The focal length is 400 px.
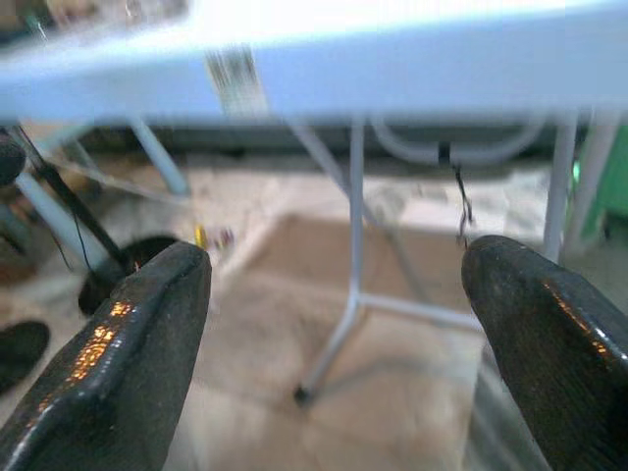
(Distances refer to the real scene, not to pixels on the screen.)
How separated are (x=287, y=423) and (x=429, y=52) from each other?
0.848 meters

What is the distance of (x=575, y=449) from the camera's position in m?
0.066

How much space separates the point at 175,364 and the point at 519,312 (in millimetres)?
68

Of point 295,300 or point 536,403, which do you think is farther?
point 295,300

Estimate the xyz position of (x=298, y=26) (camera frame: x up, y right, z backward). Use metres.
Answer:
(0.090, -0.007, -0.172)

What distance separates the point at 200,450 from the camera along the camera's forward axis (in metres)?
0.844

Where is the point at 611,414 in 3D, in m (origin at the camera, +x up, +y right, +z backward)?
(-0.026, 0.043, -0.057)

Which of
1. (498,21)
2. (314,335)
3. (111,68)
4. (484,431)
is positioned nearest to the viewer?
(498,21)

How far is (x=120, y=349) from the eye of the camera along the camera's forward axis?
0.060 meters

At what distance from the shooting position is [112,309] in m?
0.067

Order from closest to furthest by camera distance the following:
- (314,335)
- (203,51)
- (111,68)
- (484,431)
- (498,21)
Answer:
(498,21) → (203,51) → (111,68) → (484,431) → (314,335)

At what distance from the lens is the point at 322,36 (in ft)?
0.539

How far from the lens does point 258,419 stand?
86.1 centimetres

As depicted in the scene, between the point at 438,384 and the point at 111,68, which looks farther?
the point at 438,384

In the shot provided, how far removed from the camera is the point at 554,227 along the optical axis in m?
0.634

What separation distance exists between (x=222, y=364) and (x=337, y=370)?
29.9cm

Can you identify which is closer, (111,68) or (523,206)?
(111,68)

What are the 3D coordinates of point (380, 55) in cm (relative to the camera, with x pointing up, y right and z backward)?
(7.0, 2.6, -15.6)

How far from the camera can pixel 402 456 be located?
2.495 feet

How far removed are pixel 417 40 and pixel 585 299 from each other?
0.114m

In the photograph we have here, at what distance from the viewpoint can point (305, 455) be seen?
0.796 m

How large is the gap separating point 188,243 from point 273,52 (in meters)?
0.120

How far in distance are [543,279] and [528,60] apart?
9.1 cm
